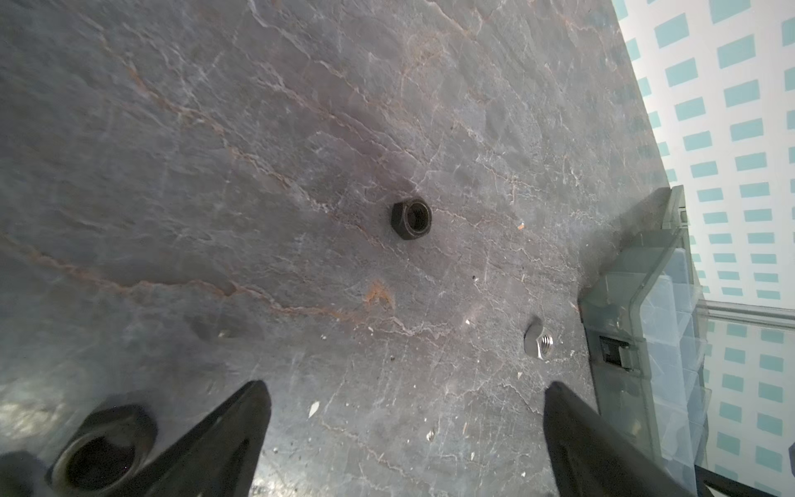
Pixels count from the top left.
To crop this photo so the black nut at (411, 216) is cut out but the silver nut at (539, 342) stays in, which side should be trimmed: right or left?
Left

If you're looking at the silver nut at (539, 342) in the image and want to look at the black nut at (411, 216) next, which way do you shift your gaze, left or right?
Left

Picture a shutter sliding down over the image from the top. Which gets covered first: the silver nut at (539, 342) or the black nut at (411, 216)?
The black nut

